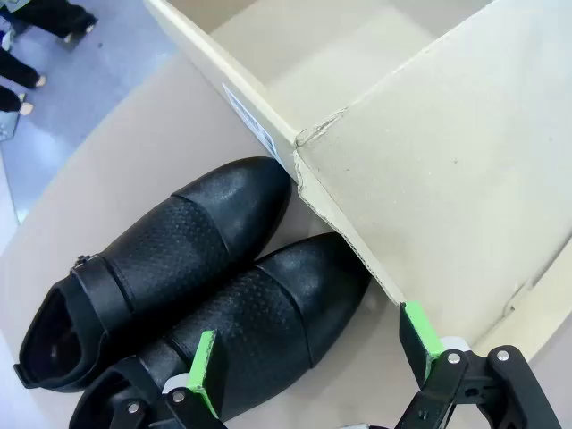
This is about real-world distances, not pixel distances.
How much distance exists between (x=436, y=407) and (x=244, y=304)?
155 millimetres

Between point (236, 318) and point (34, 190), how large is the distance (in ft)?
5.86

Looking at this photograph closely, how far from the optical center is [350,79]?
263 mm

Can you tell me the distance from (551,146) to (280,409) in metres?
0.29

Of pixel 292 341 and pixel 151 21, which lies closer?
pixel 292 341

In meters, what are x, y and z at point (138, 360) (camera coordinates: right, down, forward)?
(-0.094, 0.078, 0.171)

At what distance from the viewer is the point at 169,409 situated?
0.273 feet

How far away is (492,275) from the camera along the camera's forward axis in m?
0.20

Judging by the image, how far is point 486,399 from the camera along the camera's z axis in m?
0.08

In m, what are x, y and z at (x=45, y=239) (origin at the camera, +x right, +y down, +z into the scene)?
(-0.282, 0.009, 0.292)

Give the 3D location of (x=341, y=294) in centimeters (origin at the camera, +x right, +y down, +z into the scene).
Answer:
(3.3, 4.2, 21.5)

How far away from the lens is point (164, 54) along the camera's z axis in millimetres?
1290

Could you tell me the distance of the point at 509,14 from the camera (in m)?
0.14

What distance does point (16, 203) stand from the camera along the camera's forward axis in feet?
4.45

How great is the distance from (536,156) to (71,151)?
1.74 m

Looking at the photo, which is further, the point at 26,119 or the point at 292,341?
the point at 26,119

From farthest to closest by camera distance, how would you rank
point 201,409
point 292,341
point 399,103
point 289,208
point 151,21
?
point 151,21
point 289,208
point 292,341
point 399,103
point 201,409

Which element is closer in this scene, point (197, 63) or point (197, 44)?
point (197, 44)

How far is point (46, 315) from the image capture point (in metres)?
0.19

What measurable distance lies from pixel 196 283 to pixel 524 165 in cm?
23.6

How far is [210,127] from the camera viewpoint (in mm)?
276

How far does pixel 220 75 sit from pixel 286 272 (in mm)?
133

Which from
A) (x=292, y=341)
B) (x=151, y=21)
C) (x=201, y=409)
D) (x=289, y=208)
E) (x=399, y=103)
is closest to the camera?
(x=201, y=409)
